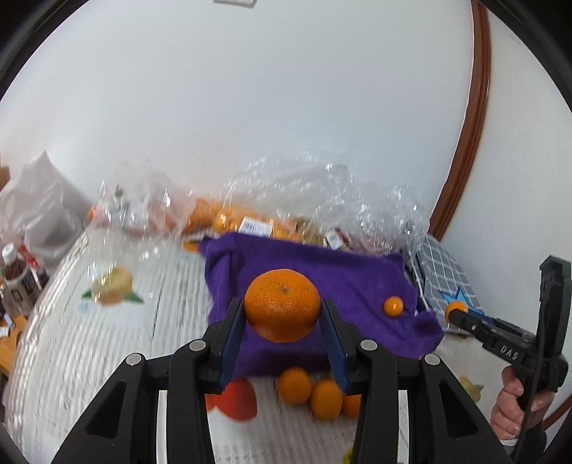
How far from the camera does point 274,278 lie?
12.1 cm

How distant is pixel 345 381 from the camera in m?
0.068

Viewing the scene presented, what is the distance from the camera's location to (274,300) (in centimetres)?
11.0

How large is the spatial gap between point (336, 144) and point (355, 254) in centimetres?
26.4

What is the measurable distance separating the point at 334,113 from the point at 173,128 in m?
0.353

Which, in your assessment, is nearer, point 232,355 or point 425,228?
point 232,355

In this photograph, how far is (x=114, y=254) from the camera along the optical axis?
23.0cm

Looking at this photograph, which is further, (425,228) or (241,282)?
(425,228)

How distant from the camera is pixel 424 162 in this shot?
545mm

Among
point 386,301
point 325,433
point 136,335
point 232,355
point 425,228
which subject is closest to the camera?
point 232,355

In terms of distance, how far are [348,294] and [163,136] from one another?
46.4 cm

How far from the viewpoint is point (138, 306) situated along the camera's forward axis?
0.209 metres

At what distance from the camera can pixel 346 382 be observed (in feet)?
0.220

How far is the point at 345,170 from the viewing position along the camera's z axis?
0.493 metres

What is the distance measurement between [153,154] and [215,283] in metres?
0.327

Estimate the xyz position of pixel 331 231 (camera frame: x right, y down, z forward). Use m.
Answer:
(0.099, -0.033, 0.439)

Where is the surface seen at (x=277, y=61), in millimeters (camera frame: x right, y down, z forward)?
(-9, -386, 335)

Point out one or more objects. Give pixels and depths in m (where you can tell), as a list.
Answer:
- purple towel (343, 282): 0.368 m
- lace tablecloth (107, 343)
